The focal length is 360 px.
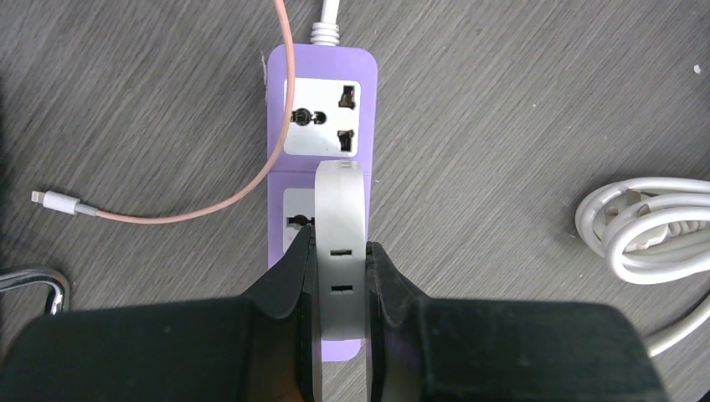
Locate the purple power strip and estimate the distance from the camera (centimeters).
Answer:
[321, 59], 15.6 centimeters

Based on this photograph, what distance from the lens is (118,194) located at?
0.631ft

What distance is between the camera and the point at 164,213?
0.20 metres

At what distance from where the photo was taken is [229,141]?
0.625 ft

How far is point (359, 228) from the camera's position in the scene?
0.380ft

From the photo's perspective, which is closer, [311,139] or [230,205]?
[311,139]

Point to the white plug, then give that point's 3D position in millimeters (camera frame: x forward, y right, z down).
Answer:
(339, 218), at (115, -5, 5)

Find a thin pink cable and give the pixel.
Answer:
[167, 219]

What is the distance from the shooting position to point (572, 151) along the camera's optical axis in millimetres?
208

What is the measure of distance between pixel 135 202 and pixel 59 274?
5.6 centimetres

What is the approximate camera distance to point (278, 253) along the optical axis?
0.18 meters

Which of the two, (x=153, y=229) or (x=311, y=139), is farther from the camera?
(x=153, y=229)

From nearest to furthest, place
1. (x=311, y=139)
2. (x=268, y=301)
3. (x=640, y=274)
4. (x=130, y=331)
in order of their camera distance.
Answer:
(x=130, y=331) → (x=268, y=301) → (x=311, y=139) → (x=640, y=274)

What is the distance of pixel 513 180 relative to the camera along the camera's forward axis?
210 mm

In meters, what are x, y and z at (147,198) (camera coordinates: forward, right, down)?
(0.194, -0.112, -0.002)

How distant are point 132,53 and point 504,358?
208 mm

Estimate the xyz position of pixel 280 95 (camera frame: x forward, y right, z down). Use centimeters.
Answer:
(15.9, -3.3, -4.7)

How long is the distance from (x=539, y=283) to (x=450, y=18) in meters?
0.17

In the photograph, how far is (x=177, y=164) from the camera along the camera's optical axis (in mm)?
191

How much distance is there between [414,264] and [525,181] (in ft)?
0.27
